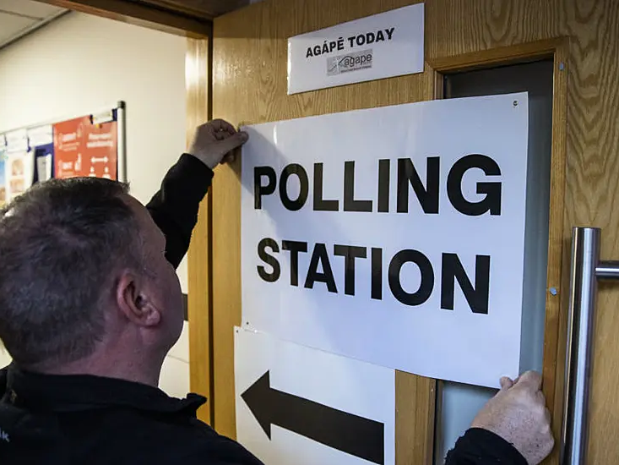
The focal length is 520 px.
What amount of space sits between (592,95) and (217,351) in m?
1.01

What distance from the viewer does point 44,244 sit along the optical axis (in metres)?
0.72

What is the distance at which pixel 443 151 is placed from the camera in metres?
0.93

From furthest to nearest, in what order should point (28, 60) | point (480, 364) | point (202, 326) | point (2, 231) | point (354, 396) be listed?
point (28, 60), point (202, 326), point (354, 396), point (480, 364), point (2, 231)

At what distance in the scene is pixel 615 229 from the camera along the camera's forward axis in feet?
2.52

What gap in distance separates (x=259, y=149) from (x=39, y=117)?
70.7 inches

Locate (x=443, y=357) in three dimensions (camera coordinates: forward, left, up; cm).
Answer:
(95, -24, -22)

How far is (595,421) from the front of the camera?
80 centimetres

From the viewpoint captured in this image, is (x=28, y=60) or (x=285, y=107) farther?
(x=28, y=60)

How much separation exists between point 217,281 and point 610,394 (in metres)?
0.89

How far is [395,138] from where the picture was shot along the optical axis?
99 cm

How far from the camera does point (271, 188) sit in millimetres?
1200

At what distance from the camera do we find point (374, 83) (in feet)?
3.33

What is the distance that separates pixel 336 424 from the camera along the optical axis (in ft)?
3.69

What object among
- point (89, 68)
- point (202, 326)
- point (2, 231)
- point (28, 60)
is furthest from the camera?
point (28, 60)

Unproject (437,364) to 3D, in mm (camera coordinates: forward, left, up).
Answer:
(956, -232, -241)

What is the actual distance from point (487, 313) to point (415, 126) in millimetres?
355

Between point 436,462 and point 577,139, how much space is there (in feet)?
2.11

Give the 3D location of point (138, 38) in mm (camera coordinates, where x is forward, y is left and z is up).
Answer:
(1891, 623, 707)

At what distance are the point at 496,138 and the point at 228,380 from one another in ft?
2.85

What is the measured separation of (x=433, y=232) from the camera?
0.95 metres

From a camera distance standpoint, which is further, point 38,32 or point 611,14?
point 38,32

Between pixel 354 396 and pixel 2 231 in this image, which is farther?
pixel 354 396
